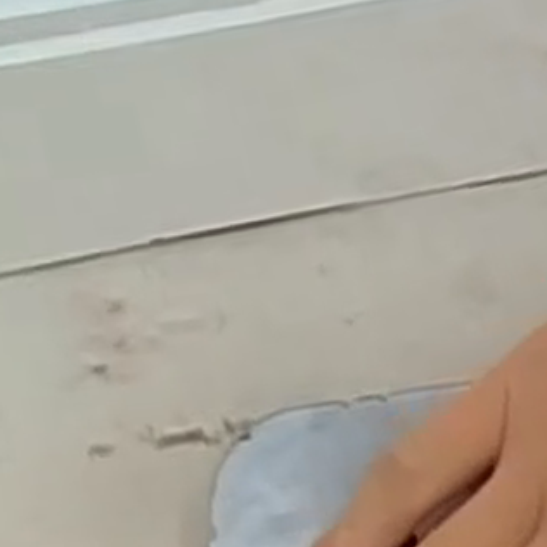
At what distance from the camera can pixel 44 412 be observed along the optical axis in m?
0.307

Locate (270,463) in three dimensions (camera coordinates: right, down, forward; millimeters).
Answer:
(0, 39, 284)

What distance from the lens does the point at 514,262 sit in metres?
0.324

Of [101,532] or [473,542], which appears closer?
[473,542]

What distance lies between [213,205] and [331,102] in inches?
1.84

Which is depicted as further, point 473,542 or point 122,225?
point 122,225

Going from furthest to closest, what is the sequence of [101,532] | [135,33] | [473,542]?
[135,33] → [101,532] → [473,542]

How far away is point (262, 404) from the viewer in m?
0.307

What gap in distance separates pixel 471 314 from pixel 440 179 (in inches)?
1.59

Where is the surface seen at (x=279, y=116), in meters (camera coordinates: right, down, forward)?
(0.002, -0.042, 0.355)

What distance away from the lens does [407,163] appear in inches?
13.50

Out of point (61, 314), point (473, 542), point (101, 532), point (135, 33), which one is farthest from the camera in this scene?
point (135, 33)

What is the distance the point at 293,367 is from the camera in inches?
12.31

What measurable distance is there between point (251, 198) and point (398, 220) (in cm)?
3.8

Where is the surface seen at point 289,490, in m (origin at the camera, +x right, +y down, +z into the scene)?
(0.004, 0.045, 0.283)

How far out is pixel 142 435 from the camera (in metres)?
0.302

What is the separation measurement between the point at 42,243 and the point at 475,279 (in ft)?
0.348

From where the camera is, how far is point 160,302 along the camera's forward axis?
323 mm

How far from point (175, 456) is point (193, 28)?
13.4 centimetres

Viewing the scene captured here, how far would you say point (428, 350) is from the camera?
312mm

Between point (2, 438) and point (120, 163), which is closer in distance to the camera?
point (2, 438)

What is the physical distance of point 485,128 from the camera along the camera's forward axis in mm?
349

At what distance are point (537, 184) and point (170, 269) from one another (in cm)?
9.5
